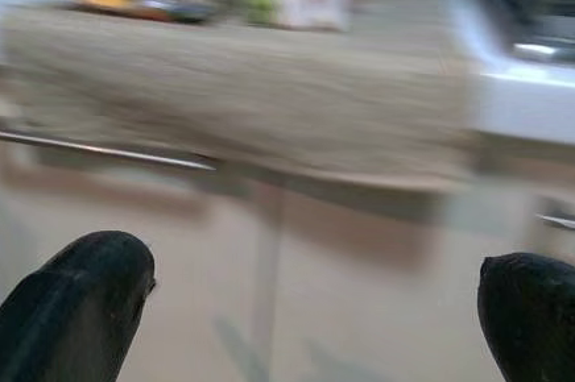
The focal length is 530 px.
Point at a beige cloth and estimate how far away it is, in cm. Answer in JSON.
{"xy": [367, 106], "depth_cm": 33.4}
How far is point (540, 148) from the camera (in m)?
0.342
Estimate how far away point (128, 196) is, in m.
0.447
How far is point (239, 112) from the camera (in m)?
0.361
